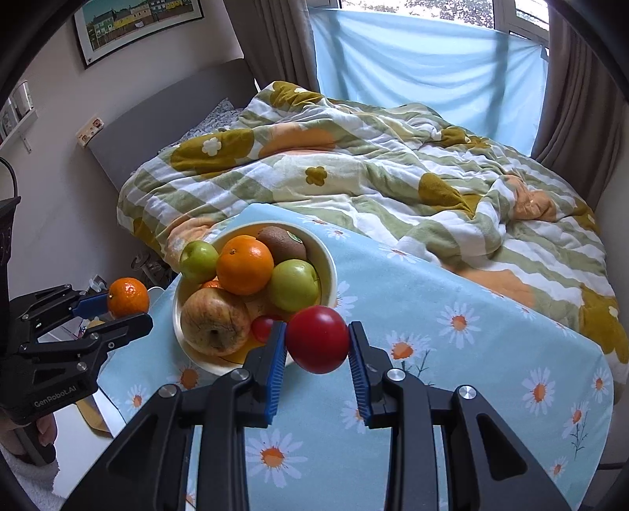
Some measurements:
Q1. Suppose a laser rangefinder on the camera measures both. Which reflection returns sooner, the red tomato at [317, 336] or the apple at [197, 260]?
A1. the red tomato

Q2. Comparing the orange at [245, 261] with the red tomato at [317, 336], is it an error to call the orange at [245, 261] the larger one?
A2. no

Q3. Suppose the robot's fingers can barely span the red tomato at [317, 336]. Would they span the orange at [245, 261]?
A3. no

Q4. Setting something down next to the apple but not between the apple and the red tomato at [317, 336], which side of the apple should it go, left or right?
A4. left

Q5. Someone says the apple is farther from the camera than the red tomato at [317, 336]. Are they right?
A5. yes

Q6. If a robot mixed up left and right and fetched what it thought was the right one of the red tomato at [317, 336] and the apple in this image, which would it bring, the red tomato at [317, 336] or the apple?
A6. the apple

